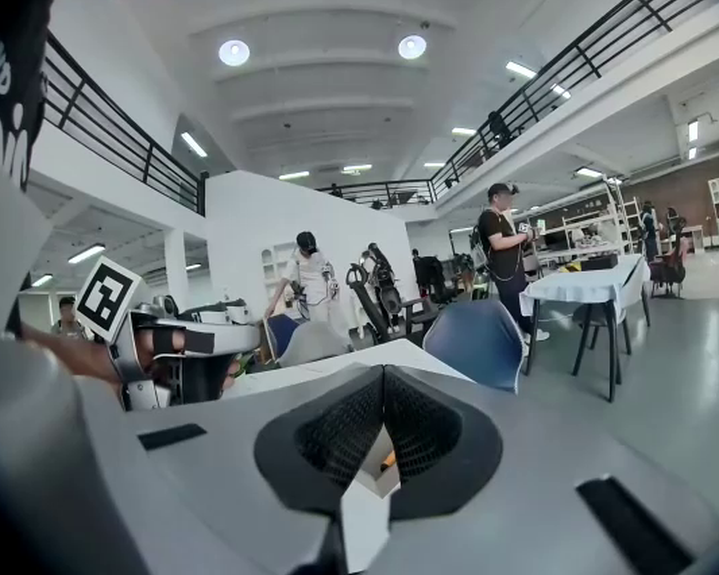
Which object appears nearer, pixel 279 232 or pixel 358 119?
pixel 279 232

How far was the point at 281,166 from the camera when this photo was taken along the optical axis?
5.755 metres

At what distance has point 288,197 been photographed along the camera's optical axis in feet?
11.184

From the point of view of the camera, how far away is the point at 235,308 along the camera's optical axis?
2.980 meters

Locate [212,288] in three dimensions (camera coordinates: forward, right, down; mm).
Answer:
(3288, -2604, 51)

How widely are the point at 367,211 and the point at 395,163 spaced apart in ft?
13.091

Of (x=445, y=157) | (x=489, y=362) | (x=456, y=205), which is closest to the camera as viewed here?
(x=489, y=362)

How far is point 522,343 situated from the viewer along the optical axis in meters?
0.635

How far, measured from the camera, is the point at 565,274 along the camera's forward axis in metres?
1.032

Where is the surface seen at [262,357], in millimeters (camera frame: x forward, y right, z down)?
(3041, -1522, 1088)

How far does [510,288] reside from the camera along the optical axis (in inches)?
56.00

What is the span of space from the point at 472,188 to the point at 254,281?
455.7 centimetres

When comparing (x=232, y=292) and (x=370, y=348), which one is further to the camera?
(x=232, y=292)

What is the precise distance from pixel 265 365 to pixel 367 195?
4492mm

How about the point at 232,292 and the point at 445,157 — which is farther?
the point at 445,157

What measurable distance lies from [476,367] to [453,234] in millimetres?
5358

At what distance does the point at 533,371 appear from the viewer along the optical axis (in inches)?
48.91

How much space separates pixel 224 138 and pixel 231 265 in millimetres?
3564

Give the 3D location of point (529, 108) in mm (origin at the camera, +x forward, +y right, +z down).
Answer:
(1776, 2538, -2744)

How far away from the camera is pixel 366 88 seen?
3.527m

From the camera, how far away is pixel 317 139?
4.946 metres

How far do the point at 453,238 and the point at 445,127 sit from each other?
3.241 meters

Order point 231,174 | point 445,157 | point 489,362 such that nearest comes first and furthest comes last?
1. point 489,362
2. point 231,174
3. point 445,157
